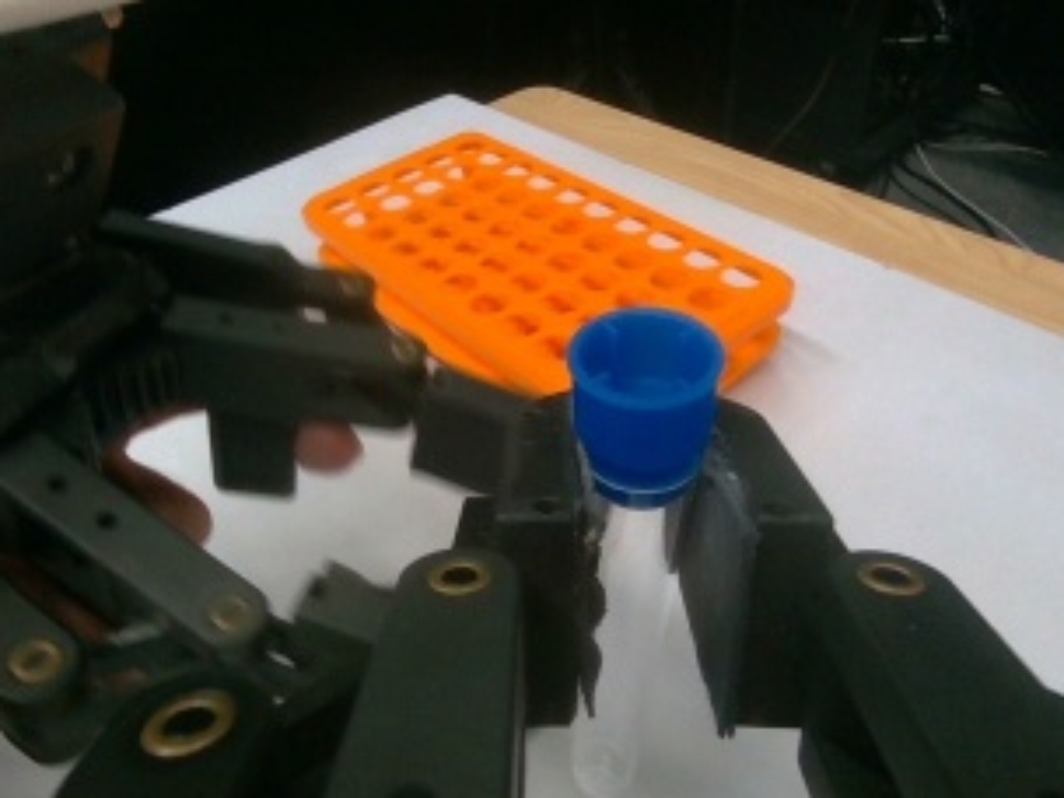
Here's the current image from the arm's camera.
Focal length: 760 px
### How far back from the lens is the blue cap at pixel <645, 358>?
around 7.9 centimeters

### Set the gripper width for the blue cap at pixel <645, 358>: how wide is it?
around 1.4 centimeters

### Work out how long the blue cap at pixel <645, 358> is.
around 2.1 centimeters

